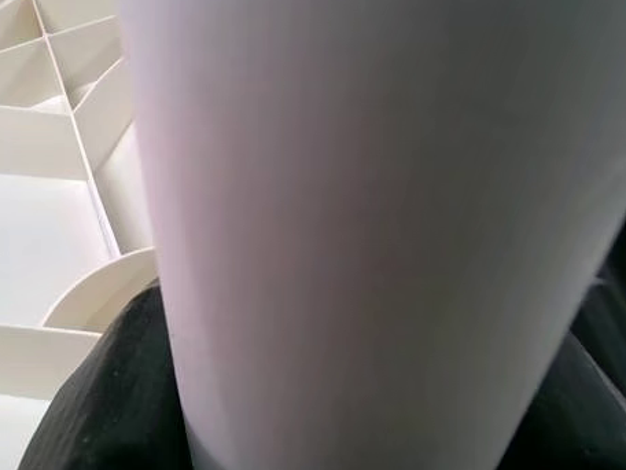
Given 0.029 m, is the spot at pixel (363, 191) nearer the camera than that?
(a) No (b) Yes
a
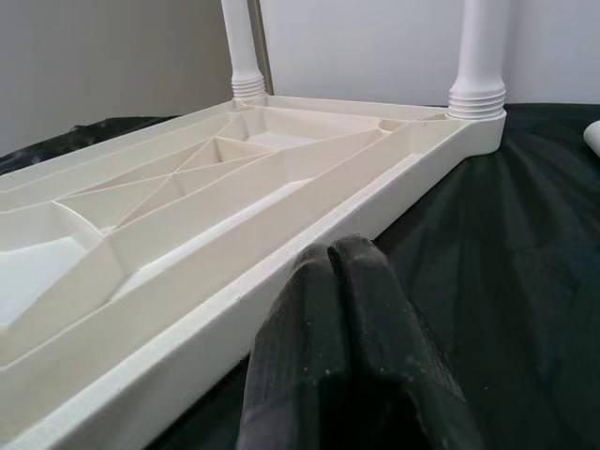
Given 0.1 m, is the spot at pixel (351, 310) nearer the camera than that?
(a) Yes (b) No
a
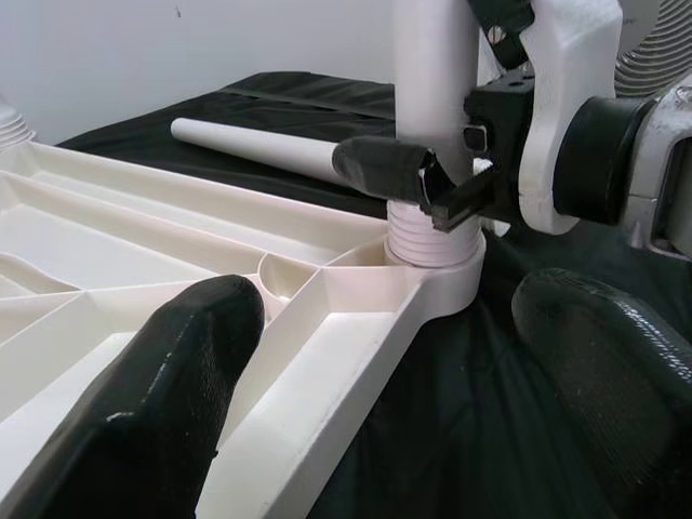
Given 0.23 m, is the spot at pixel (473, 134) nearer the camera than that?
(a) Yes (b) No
a
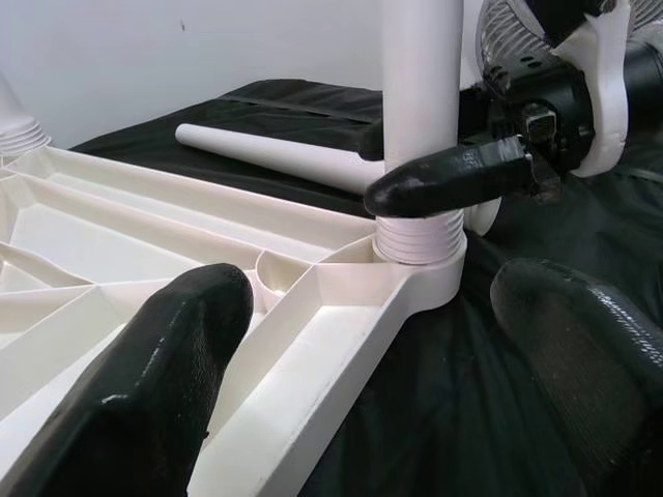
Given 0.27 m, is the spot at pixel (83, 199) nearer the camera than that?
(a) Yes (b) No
b
